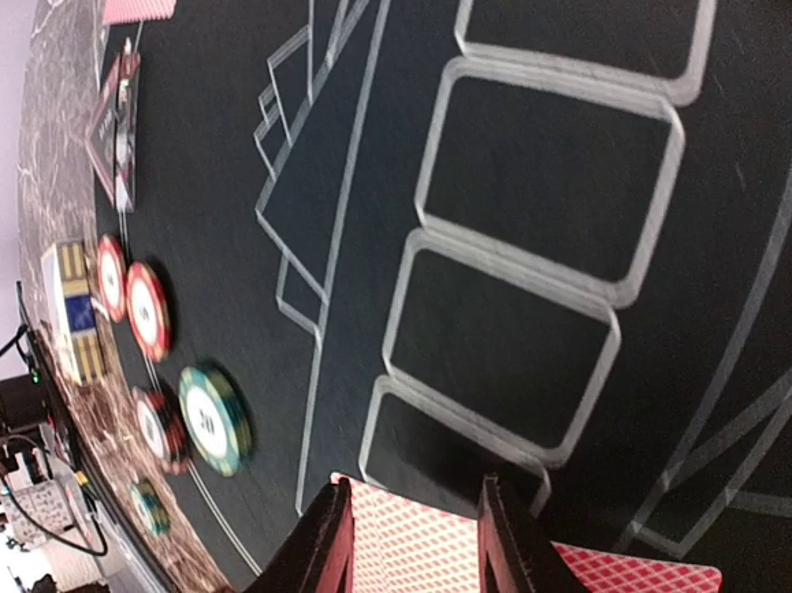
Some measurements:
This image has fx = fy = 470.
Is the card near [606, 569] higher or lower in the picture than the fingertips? lower
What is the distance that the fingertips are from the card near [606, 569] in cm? 4.4 centimeters
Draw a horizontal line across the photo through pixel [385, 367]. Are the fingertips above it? no
